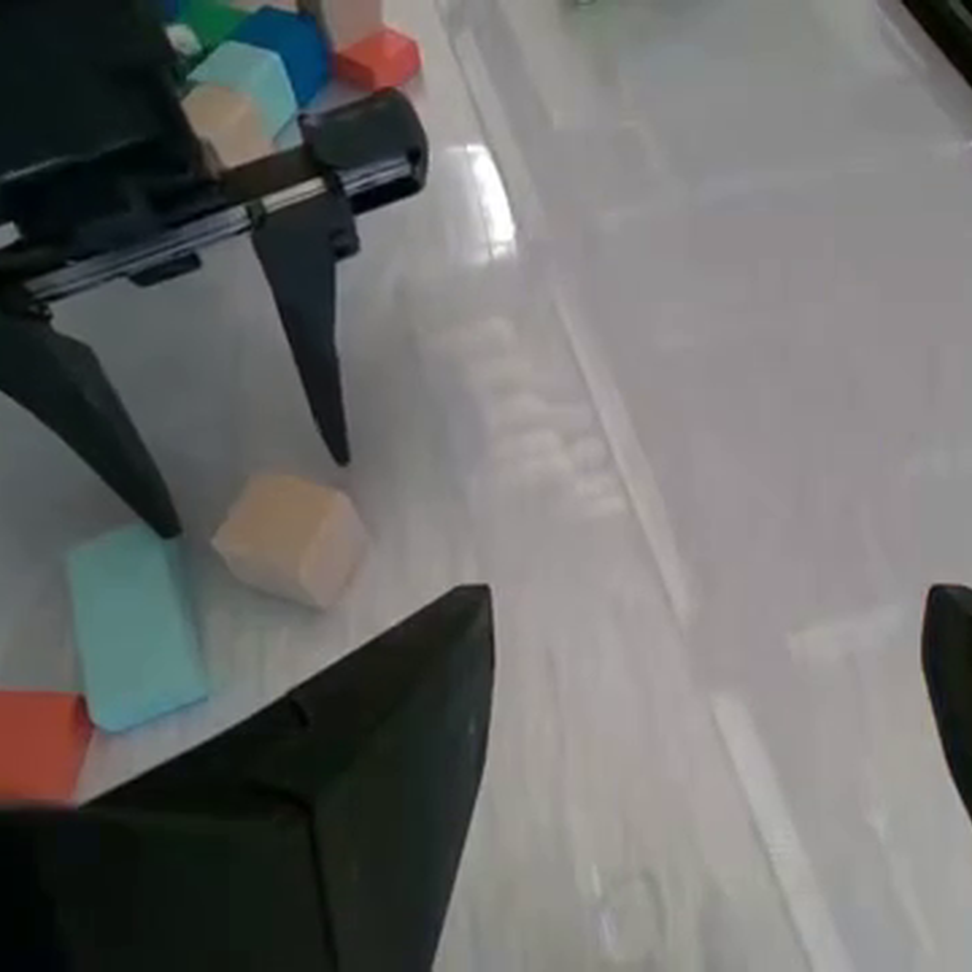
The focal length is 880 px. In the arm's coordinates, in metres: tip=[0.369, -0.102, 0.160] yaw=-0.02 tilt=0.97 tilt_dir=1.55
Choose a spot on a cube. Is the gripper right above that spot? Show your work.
Cube: at (287, 535)
Going straight down, the gripper lands at: (656, 888)
Offset right in the image ~ -0.111 m
Offset up in the image ~ 0.091 m
Image right, in the arm's axes = (cos(yaw), sin(yaw)) = (cos(-0.02), sin(-0.02)) = (1.000, -0.020)
Image up, in the arm's axes = (-sin(yaw), cos(yaw)) = (0.020, 1.000)
Move = offset right * image right + offset up * image up = -0.111 * (1.000, -0.020) + 0.091 * (0.020, 1.000) = (-0.109, 0.093) m
Goal = tip + move = (0.369, -0.102) + (-0.109, 0.093) = (0.260, -0.009) m
Distance to move = sqrt((-0.109)**2 + 0.093**2) = 0.143 m
Lined up (within 0.02 m)? 0.143 >= 0.02, so no
